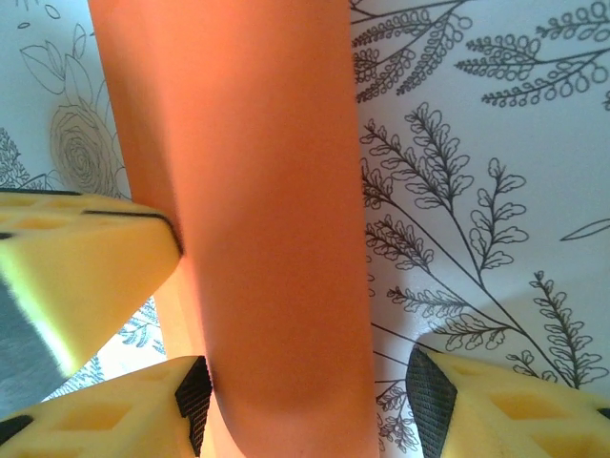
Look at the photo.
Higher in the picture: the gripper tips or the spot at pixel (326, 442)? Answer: The gripper tips
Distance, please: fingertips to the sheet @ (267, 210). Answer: Approx. 4.5 cm
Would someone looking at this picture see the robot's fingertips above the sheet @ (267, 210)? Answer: No
